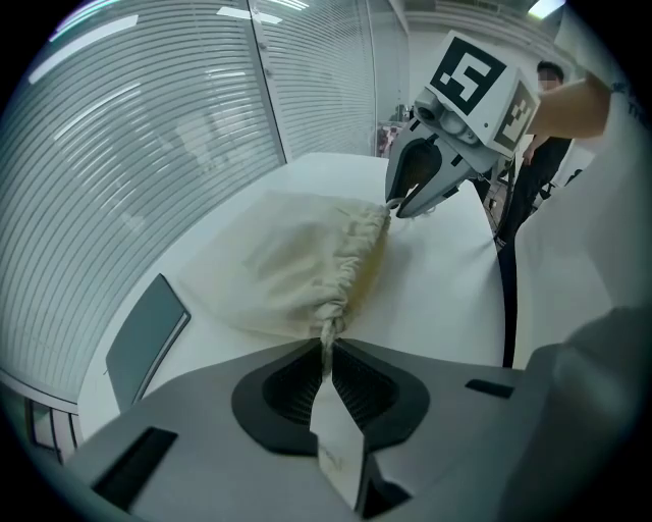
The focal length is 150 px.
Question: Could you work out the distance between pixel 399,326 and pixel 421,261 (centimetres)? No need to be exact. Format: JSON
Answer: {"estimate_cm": 9}

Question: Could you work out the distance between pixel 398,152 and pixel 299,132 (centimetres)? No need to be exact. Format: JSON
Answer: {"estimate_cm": 52}

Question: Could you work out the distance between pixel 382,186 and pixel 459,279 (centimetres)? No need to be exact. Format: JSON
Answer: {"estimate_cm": 25}

